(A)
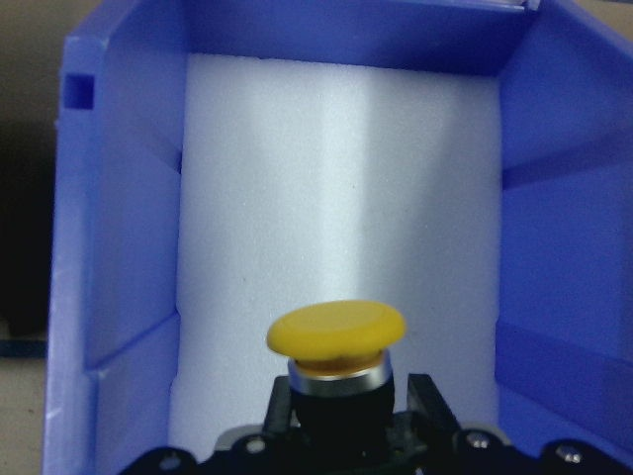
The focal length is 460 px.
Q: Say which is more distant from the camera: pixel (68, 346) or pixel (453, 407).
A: pixel (453, 407)
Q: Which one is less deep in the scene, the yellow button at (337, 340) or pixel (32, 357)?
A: yellow button at (337, 340)
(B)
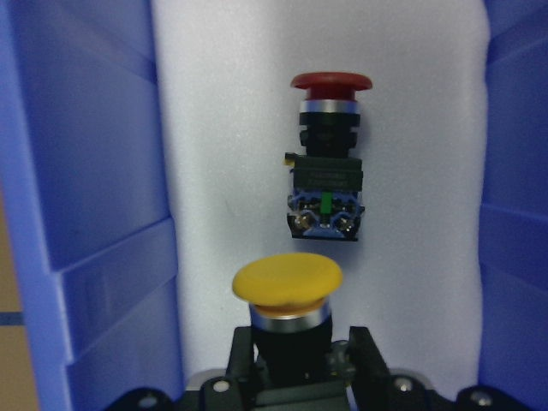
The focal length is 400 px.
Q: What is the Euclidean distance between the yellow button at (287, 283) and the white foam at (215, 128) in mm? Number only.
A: 107
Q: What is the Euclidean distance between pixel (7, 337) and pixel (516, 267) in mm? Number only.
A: 314
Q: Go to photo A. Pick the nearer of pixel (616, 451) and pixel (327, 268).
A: pixel (616, 451)
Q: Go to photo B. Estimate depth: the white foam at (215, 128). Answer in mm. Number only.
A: 215
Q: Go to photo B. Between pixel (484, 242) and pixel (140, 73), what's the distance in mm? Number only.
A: 196
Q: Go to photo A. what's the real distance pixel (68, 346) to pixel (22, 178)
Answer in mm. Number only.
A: 180
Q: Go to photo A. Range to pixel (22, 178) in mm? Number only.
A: 262
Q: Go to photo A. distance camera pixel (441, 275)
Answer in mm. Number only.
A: 254
